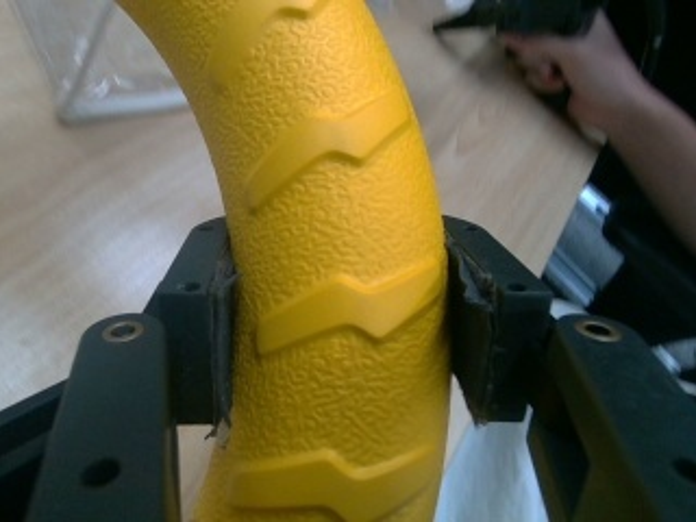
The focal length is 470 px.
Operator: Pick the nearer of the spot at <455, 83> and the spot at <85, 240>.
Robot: The spot at <85, 240>.
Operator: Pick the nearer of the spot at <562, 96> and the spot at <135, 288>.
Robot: The spot at <135, 288>.
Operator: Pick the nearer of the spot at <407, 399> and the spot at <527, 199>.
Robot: The spot at <407, 399>.
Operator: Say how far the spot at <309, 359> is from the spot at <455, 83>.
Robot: About 389 mm.
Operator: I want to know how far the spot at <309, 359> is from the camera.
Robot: About 79 mm.
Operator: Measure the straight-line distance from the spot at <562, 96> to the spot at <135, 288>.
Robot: About 432 mm.
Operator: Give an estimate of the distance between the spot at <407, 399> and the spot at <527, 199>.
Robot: About 337 mm.
